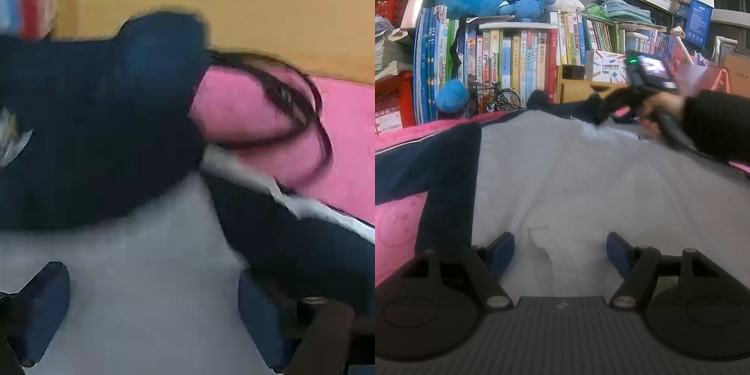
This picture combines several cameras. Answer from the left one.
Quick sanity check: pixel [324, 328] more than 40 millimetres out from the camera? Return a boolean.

true

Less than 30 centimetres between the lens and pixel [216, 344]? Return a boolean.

true

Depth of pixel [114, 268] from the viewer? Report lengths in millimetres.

163 millimetres

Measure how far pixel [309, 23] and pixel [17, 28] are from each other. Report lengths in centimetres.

18.1 centimetres

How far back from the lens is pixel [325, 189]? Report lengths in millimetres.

208 millimetres

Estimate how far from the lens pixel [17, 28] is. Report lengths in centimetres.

27.9 centimetres

